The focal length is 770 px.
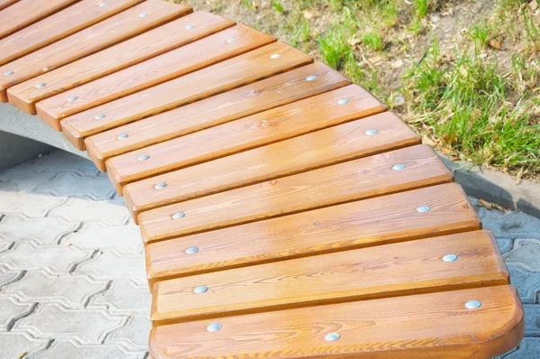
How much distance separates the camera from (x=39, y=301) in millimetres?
3503

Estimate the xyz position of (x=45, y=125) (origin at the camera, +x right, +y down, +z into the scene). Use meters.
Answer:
(-1.03, -0.25, 3.52)

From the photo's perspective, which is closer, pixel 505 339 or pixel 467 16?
pixel 505 339

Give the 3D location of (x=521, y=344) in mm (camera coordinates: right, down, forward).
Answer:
(946, 619, 2887)

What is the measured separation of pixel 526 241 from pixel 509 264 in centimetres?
18

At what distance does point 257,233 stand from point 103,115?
109 cm

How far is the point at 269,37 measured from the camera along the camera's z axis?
3.44 metres

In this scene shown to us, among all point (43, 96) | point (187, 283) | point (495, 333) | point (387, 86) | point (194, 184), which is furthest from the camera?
point (387, 86)

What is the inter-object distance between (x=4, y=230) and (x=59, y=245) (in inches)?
15.3

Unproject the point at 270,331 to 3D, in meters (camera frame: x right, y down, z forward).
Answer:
(0.00, 0.38, 1.92)

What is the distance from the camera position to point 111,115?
3.07m

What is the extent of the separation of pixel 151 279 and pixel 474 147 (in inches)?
80.4

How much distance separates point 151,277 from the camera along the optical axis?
7.29 feet

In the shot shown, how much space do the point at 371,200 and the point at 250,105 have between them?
81 cm

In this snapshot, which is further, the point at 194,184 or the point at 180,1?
the point at 180,1

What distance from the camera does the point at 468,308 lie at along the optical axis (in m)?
1.88

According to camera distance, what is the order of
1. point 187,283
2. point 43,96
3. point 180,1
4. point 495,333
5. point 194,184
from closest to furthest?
1. point 495,333
2. point 187,283
3. point 194,184
4. point 43,96
5. point 180,1

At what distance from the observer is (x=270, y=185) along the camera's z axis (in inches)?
99.0

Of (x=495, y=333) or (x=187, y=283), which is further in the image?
(x=187, y=283)

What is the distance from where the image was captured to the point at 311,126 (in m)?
2.78

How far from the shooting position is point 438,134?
12.3ft

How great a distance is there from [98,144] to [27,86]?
2.26 ft

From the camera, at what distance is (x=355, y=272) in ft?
6.79
